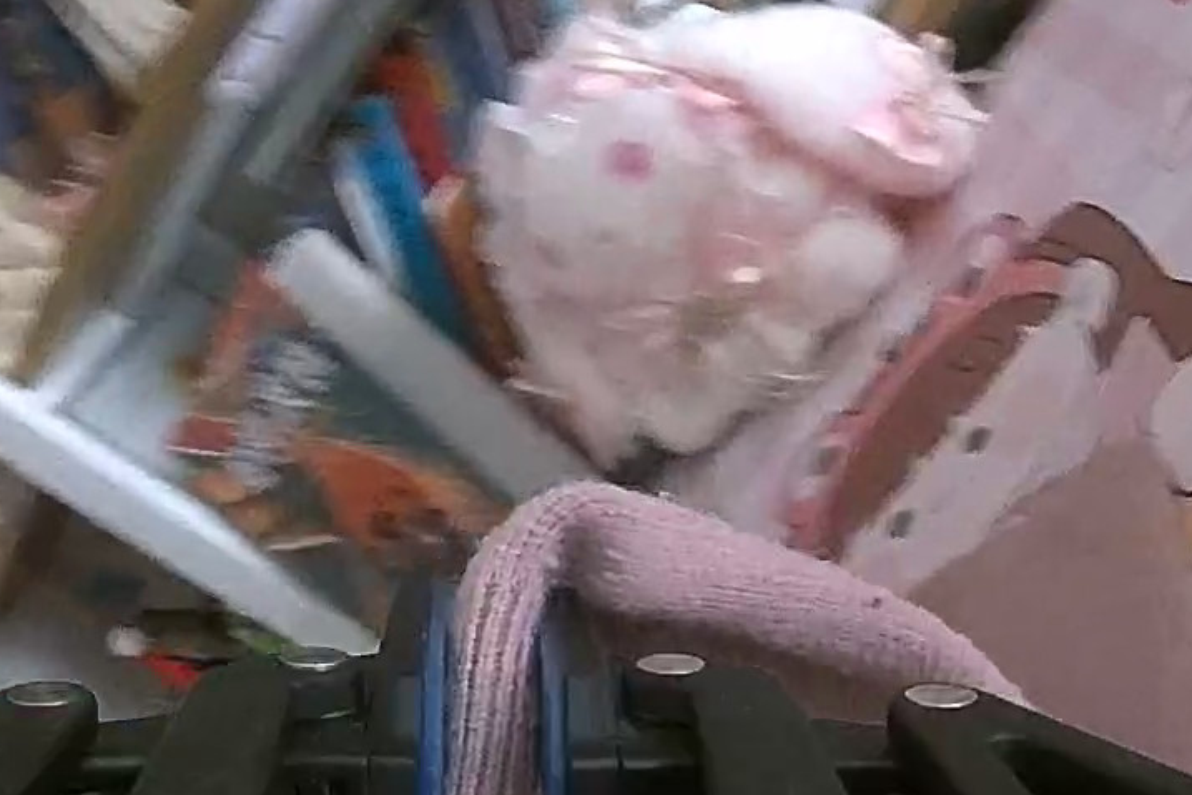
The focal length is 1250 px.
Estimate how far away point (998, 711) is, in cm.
8.4
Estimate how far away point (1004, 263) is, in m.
0.402
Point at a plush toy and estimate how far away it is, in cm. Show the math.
Pixel: (700, 188)
Edges: (559, 39), (837, 327)
Apparent size = √((837 - 559)² + (327 - 39)²) = 400 px
Real size ≈ 16.6 cm
Depth = focal length × real size / apparent size = 1250 × 16.6 / 400 = 51.9 cm
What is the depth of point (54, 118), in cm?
69.4
